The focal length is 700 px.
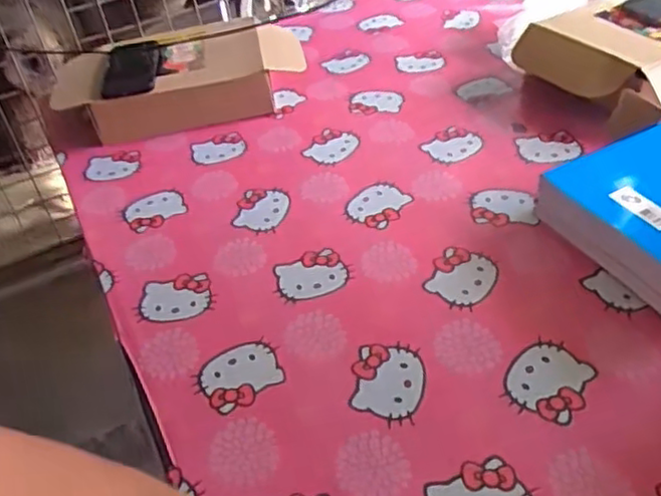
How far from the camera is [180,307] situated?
0.772m

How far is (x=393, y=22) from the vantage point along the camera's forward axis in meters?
1.299

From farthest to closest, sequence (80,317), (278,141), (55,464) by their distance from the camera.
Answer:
(80,317)
(278,141)
(55,464)

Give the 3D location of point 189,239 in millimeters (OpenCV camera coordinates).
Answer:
(-173, -10, 860)

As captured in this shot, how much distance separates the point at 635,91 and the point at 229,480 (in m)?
0.703

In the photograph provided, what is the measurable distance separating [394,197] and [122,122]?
0.457m

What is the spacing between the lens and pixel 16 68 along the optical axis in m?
1.213

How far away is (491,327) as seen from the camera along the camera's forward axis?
27.70 inches

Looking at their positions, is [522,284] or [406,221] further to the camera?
[406,221]

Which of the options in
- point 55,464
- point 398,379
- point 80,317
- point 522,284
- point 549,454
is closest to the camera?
point 55,464

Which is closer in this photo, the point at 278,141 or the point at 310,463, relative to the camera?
the point at 310,463

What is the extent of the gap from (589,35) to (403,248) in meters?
0.477

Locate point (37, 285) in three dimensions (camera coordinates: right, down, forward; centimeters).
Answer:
(-62.0, 8.0, 148.2)

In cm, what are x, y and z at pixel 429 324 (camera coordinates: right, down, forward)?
(10.1, 7.8, 71.4)

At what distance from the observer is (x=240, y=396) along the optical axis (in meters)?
0.666

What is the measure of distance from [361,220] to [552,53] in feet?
1.340

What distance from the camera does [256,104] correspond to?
1064mm

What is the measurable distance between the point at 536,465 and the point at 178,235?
0.504m

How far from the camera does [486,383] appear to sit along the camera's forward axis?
64.8 cm

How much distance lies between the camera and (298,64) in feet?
3.839

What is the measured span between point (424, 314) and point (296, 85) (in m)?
0.575

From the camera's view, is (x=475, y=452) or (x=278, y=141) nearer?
(x=475, y=452)

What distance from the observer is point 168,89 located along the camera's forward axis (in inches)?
40.96
